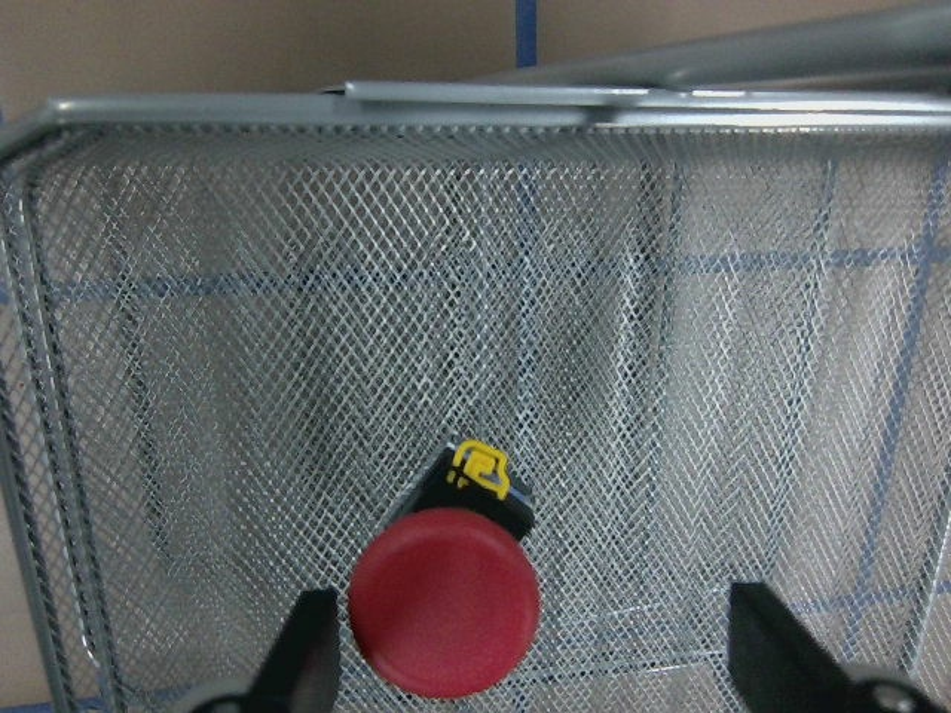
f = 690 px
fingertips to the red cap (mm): 19 to the left, 13 up and 16 back
